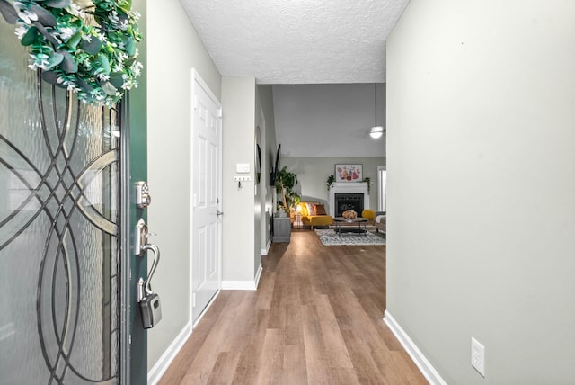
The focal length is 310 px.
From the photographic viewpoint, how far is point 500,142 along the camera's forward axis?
1185 mm

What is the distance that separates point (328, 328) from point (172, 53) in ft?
7.58

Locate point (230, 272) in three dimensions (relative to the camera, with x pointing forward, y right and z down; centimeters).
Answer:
(349, -65, 90)

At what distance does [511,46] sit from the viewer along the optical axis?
1.12 m

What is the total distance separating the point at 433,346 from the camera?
175 centimetres

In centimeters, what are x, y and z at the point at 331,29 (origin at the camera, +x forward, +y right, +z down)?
(246, 35, -130)

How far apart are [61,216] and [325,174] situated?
9.92 meters

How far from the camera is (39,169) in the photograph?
837mm

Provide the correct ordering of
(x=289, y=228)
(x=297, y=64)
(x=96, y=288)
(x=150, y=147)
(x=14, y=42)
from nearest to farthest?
1. (x=14, y=42)
2. (x=96, y=288)
3. (x=150, y=147)
4. (x=297, y=64)
5. (x=289, y=228)

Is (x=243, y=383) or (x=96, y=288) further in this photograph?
(x=243, y=383)

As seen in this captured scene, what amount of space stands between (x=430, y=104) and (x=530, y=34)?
0.77 metres

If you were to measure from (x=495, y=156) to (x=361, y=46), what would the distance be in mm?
1929

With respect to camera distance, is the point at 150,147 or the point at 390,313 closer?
the point at 150,147

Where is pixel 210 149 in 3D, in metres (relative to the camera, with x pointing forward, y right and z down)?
(3.02, -0.75, -0.42)

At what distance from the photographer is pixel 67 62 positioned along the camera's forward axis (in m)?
0.74

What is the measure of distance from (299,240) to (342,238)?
101cm

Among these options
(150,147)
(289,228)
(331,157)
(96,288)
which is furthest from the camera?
(331,157)

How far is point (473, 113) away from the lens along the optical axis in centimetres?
137

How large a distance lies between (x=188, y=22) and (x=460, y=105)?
197 cm

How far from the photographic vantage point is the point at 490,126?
1.25 m

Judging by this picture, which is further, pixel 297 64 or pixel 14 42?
pixel 297 64

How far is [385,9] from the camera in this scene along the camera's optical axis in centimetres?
220

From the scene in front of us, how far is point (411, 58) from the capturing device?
2.11 m
